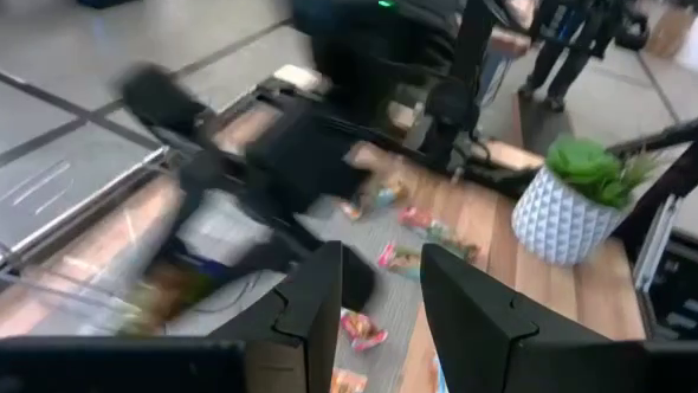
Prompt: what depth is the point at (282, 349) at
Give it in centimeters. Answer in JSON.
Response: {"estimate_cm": 4.3}

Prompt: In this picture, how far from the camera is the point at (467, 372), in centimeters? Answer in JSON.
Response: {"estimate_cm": 7.6}

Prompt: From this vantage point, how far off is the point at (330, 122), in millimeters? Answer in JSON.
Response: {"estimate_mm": 232}

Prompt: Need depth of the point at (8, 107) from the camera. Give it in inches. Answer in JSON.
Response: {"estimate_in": 77.8}

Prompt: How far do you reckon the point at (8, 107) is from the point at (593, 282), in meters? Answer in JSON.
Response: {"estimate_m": 2.618}

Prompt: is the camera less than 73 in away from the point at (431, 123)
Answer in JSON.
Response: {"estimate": true}

